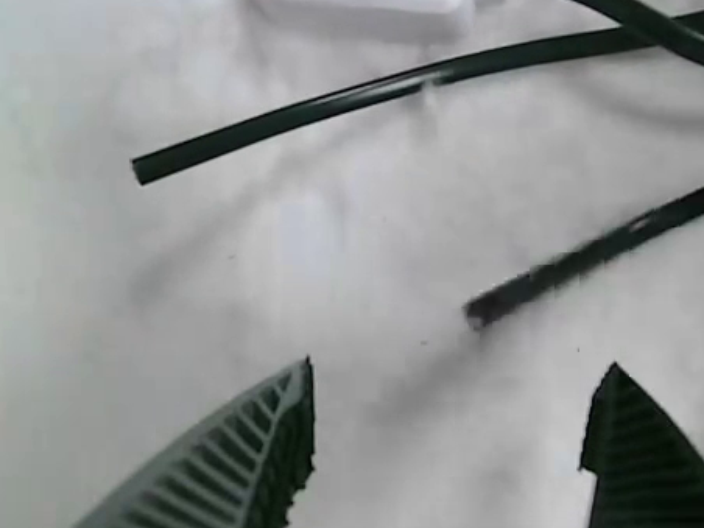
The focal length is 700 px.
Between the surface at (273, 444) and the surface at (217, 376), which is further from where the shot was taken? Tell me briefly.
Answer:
Farther: the surface at (217, 376)
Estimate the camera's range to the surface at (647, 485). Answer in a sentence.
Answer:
The camera is 9.6 cm from the surface at (647, 485).
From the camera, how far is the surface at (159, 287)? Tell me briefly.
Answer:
Around 17.0 cm.
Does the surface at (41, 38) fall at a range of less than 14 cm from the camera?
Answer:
No.
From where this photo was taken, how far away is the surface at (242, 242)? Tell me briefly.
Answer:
About 16.5 cm.
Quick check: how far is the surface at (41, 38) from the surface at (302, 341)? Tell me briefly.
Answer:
Around 10.7 cm.
